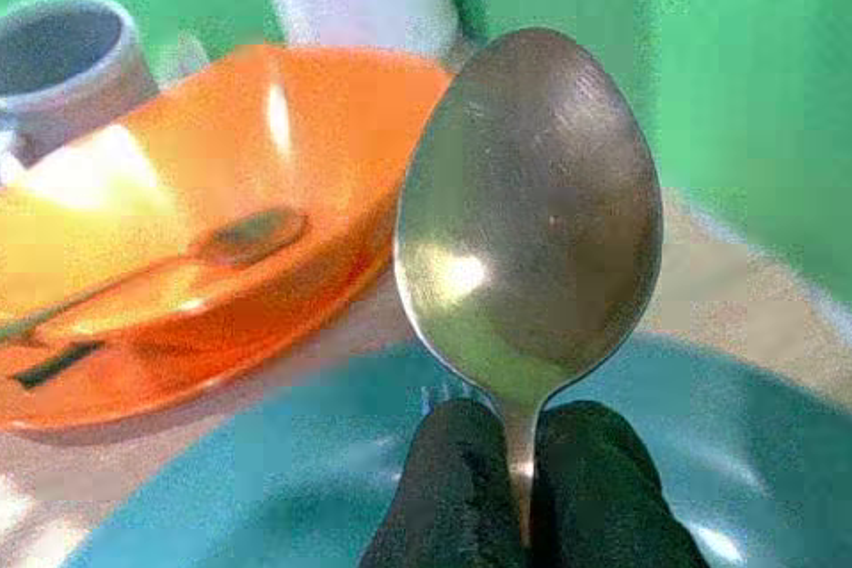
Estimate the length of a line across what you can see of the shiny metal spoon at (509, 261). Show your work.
Physical size: about 4.2 cm
Endpoints: (398, 201), (634, 330)
Apparent size = sqrt((634 - 398)^2 + (330 - 201)^2) = 269 px
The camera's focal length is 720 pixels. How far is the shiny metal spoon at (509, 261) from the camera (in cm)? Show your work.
Depth = focal length * physical size / apparent size = 720 * 4.2 / 269 = 11.2 cm
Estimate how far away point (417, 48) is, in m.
0.379
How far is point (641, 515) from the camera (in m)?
0.071
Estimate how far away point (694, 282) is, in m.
0.250
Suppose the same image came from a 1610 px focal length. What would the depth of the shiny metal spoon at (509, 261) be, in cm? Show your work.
Depth = focal length * physical size / apparent size = 1610 * 4.2 / 269 = 25.1 cm
